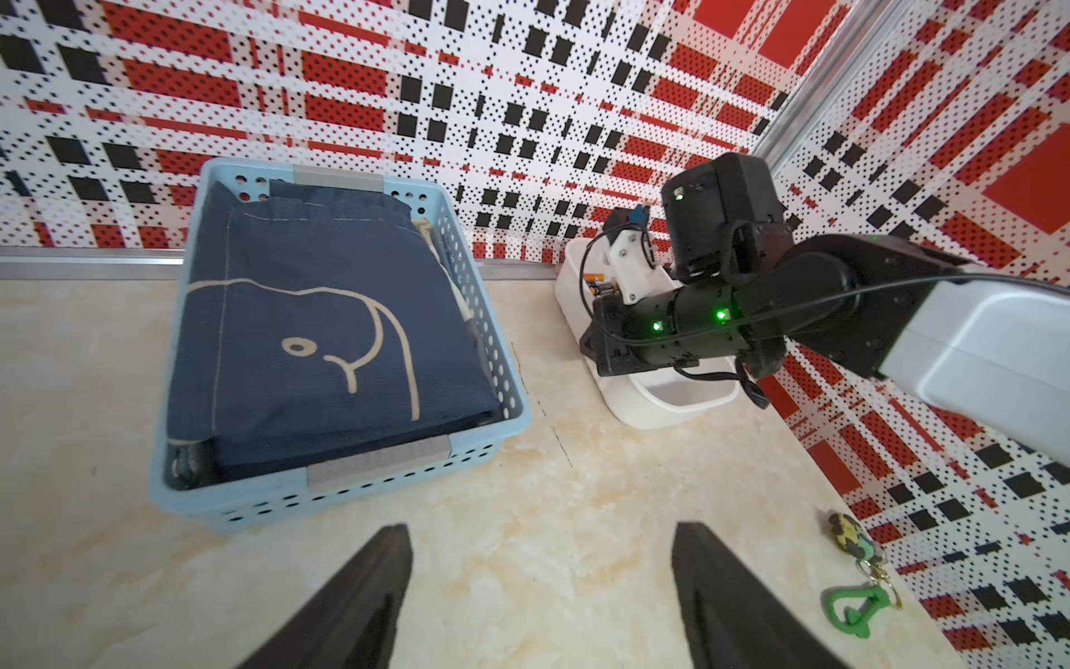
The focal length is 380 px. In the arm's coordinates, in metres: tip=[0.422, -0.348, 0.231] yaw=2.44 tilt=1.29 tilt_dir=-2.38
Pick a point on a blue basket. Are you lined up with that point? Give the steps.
Blue basket: pixel (209, 503)
Spot straight below the gripper: (420, 664)
Offset right in the picture ≈ -0.123 m
Offset up in the picture ≈ 0.044 m
Picture right, in the arm's axes = (cos(yaw), sin(yaw)) = (cos(2.44), sin(2.44)) = (-0.764, 0.645)
Picture up, in the arm's axes = (-sin(yaw), cos(yaw)) = (-0.645, -0.764)
Move = offset right * picture right + offset up * picture up = -0.123 * (-0.764, 0.645) + 0.044 * (-0.645, -0.764) = (0.066, -0.113) m
New position = tip + move = (0.422, -0.348) + (0.066, -0.113) = (0.488, -0.461) m
Distance to move = sqrt(0.066^2 + (-0.113)^2) = 0.131 m
Lined up (within 0.02 m)? 0.131 >= 0.02, so no
